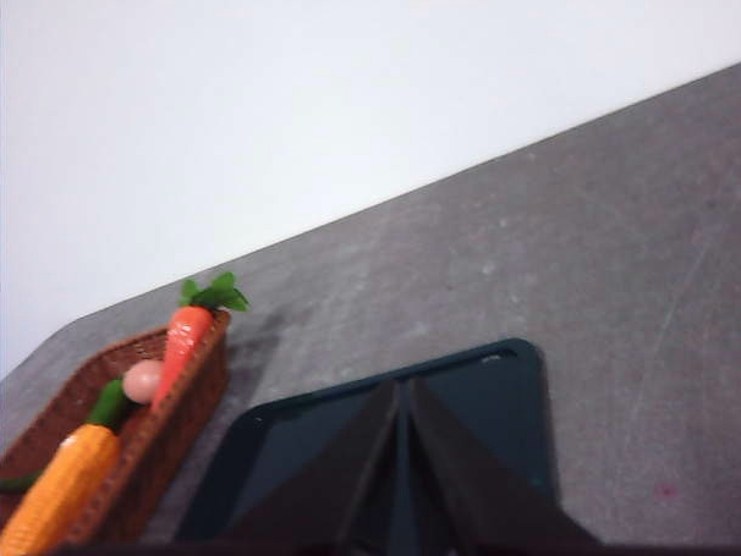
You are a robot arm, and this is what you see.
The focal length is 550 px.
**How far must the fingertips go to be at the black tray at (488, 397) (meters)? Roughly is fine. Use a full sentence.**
Distance from the claw tips to the black tray at (488, 397) is estimated at 0.26 m.

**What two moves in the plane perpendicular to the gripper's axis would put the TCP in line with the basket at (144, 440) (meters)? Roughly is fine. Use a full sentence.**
To center the basket at (144, 440) on the tool axis, the gripper moves 0.19 m to the left and 0.20 m down.

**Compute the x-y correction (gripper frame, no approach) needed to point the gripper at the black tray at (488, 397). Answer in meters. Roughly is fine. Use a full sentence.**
To center the black tray at (488, 397) on the tool axis, the gripper moves 0.06 m to the right and 0.15 m down.

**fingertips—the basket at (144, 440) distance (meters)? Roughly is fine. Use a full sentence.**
The basket at (144, 440) is located 0.36 m from the end effector's fingertips.

